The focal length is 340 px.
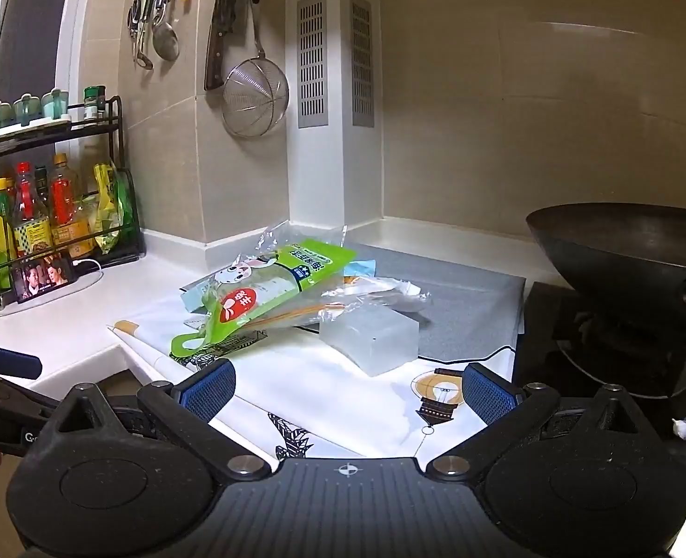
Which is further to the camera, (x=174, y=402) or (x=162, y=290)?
(x=162, y=290)

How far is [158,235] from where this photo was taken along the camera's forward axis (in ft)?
2.30

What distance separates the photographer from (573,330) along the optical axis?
34.2cm

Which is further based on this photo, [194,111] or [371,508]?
[194,111]

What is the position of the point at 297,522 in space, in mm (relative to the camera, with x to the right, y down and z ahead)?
(-7, 36, 42)

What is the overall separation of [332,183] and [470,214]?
28.1 cm

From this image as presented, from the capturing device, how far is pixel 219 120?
21.70 inches

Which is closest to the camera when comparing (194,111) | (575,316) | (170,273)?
(575,316)

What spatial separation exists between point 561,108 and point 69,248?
103.5cm

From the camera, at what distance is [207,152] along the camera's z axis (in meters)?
0.55

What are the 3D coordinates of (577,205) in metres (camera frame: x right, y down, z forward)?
(0.350, -0.112, 0.427)

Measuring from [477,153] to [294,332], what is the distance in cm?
49.2

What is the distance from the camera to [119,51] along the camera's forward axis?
65.8 cm

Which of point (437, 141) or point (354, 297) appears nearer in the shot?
point (354, 297)

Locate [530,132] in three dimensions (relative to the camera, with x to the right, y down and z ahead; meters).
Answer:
(0.346, -0.274, 0.538)

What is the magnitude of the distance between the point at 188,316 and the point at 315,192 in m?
0.38

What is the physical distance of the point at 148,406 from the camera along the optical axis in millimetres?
73

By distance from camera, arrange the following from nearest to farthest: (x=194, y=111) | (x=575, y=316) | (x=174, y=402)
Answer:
(x=174, y=402) < (x=575, y=316) < (x=194, y=111)

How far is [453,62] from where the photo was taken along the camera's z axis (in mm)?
572

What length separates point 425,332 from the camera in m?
0.39

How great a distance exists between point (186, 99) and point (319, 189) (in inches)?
12.50

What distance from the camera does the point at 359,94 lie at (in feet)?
2.07

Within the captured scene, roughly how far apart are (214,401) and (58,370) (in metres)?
0.38
